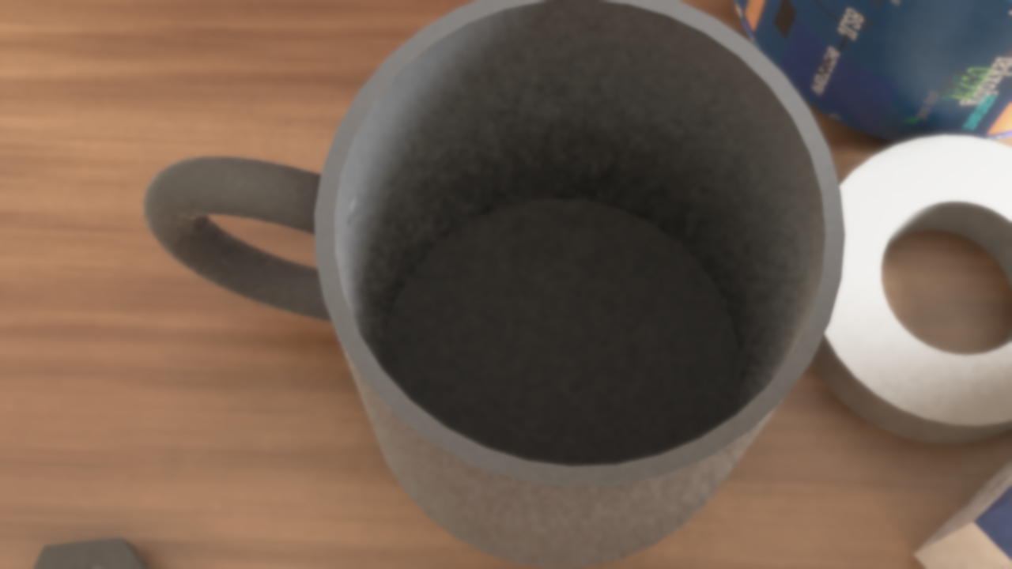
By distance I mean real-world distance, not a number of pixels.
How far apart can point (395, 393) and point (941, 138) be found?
0.493 ft

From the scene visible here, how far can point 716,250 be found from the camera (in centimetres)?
34.0

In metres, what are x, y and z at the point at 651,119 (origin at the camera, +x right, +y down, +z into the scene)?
(0.026, -0.030, 0.309)

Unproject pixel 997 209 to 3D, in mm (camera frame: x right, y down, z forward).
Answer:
(99, -15, 344)

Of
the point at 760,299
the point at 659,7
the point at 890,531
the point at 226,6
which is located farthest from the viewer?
the point at 226,6

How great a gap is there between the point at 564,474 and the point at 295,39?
0.161 metres

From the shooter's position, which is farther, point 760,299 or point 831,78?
point 831,78

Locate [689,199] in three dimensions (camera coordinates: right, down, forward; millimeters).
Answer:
(35, -16, 333)

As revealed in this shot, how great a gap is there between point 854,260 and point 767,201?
5.4 cm

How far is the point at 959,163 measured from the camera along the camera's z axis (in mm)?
347

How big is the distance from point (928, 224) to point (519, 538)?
0.380 feet

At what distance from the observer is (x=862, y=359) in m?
0.336

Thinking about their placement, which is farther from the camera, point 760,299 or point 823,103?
point 823,103

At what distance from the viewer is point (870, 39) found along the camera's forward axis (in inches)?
12.81

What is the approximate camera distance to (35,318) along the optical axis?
1.174 ft

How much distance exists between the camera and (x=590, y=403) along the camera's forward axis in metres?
0.349

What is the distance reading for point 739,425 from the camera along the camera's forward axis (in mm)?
249

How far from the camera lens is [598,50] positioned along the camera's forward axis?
0.286 metres

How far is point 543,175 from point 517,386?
1.71 inches

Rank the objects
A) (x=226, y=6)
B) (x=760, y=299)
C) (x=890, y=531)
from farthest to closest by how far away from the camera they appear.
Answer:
(x=226, y=6)
(x=890, y=531)
(x=760, y=299)

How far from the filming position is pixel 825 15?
1.079ft

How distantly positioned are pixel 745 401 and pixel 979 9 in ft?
0.284

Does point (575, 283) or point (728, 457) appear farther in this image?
point (575, 283)
